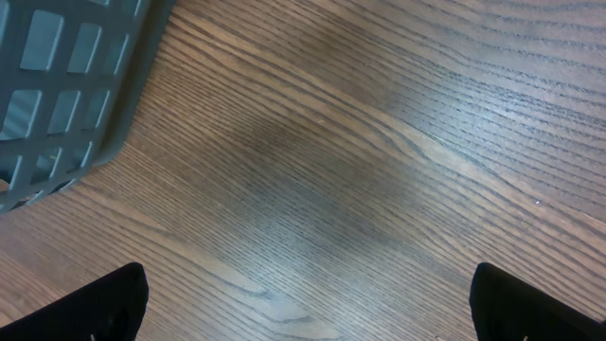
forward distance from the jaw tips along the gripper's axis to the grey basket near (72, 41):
3.3 in
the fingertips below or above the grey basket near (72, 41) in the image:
Below
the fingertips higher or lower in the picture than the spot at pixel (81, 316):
Higher
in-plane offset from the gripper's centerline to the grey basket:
Left: 4.3 in; up: 2.5 in
